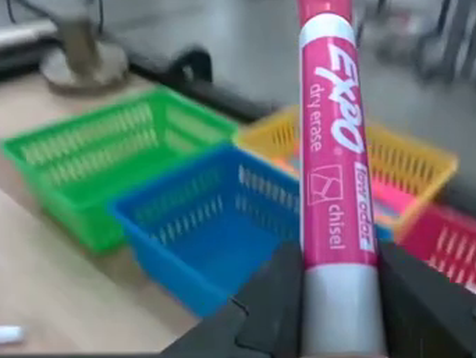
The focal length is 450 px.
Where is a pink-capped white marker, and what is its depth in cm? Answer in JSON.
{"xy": [336, 121], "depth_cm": 11.2}
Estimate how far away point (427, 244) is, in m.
0.322
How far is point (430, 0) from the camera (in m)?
3.408
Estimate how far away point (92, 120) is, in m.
0.383
